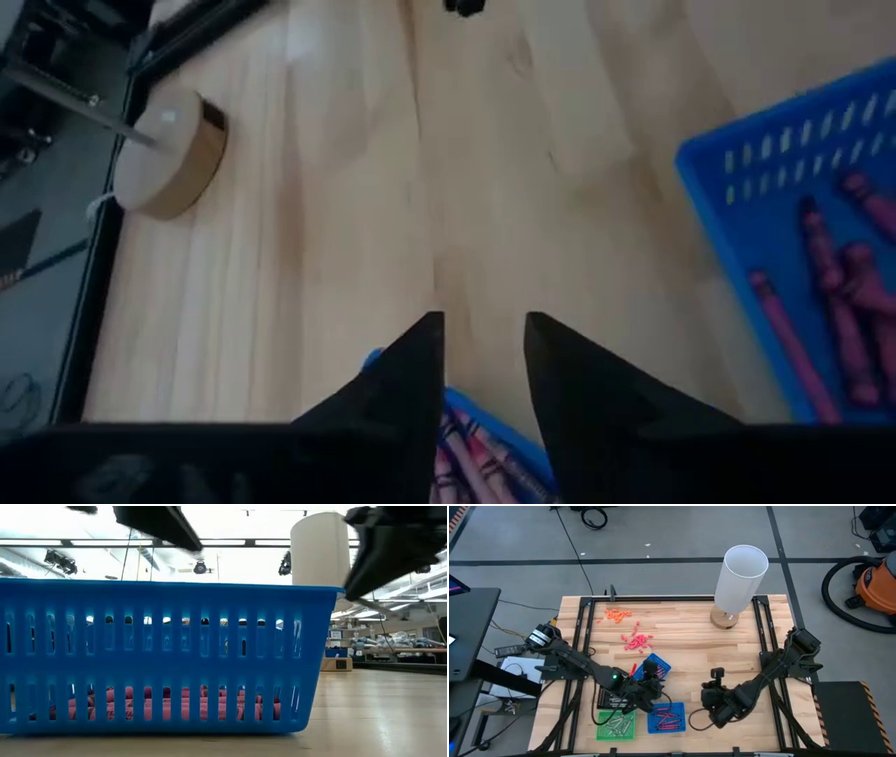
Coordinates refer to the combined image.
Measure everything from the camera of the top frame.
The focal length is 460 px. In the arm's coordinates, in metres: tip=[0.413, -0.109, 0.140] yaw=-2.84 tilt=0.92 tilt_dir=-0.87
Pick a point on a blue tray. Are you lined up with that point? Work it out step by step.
Blue tray: pixel (742, 168)
Where the gripper would land if lowered straight down: (603, 410)
Gap right in the picture ≈ 0.079 m
Gap up in the picture ≈ 0.086 m
Picture right, in the arm's axes = (cos(yaw), sin(yaw)) = (cos(-2.84), sin(-2.84)) = (-0.955, -0.297)
Picture up, in the arm's axes = (-sin(yaw), cos(yaw)) = (0.297, -0.955)
Move = gap right × picture right + gap up × picture up = 0.079 × (-0.955, -0.297) + 0.086 × (0.297, -0.955) = (-0.050, -0.106) m
Target = tip + move = (0.413, -0.109) + (-0.050, -0.106) = (0.363, -0.215) m
Distance to move = √((-0.050)² + (-0.106)²) = 0.117 m
Lined up (within 0.02 m)? 0.117 ≥ 0.02, so no
